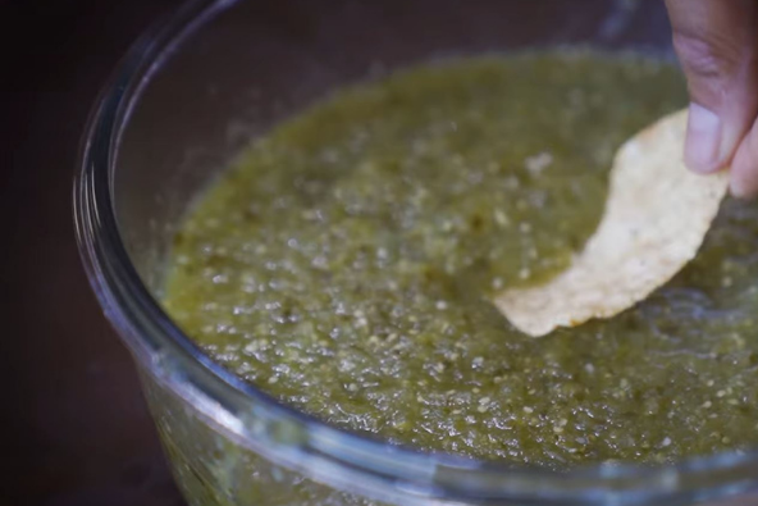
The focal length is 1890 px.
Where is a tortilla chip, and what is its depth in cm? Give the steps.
Location: (629, 236)
Edges: (539, 333), (685, 110)
Apparent span = √((685 - 539)² + (333 - 110)²) = 267 px
Real span ≈ 5.3 cm
Distance = focal length · real span / apparent span = 1890 · 5.3 / 267 = 37.5 cm
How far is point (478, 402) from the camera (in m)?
0.347
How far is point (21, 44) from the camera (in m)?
0.447
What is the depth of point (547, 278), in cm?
37.8
